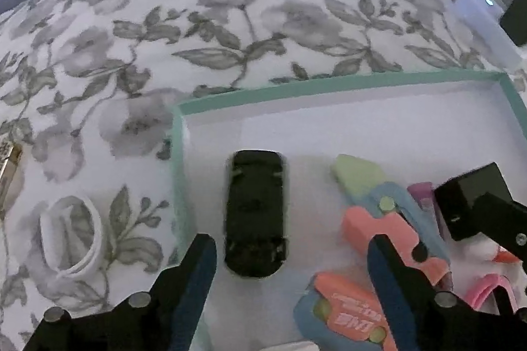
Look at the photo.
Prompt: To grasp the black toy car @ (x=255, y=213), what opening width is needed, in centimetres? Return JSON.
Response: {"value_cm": 3.4}

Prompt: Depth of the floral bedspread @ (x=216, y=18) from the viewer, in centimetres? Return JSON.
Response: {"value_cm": 26.1}

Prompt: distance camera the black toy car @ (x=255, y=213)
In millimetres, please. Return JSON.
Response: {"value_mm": 169}

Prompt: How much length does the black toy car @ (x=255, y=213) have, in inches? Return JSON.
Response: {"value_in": 2.9}

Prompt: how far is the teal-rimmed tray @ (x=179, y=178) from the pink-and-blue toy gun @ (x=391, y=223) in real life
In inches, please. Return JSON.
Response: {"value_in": 5.1}

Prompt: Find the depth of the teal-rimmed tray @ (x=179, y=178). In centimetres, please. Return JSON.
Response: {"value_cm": 17.3}

